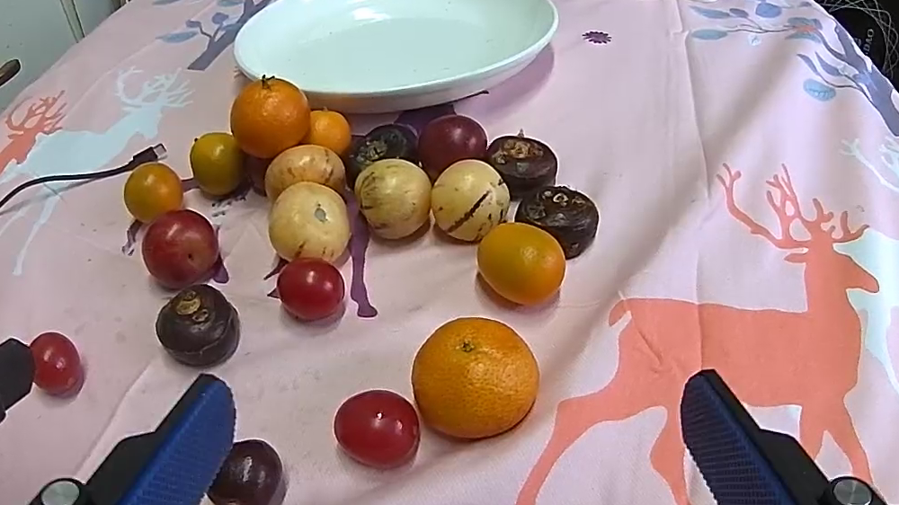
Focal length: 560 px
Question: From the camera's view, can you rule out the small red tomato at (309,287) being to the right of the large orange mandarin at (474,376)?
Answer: yes

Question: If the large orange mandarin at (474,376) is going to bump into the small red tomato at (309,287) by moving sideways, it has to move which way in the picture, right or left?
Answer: left

